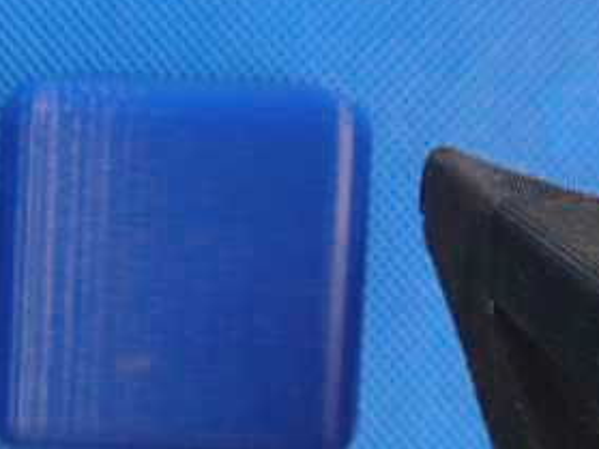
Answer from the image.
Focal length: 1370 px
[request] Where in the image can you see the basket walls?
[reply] basket walls not found
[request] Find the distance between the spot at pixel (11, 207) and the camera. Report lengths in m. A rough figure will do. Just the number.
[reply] 0.15
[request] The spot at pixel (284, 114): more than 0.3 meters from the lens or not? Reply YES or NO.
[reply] NO
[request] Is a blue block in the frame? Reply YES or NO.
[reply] YES
